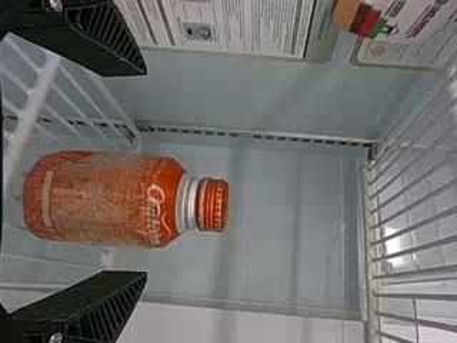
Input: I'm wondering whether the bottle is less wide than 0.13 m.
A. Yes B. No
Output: A. Yes
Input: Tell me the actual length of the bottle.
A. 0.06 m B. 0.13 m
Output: B. 0.13 m
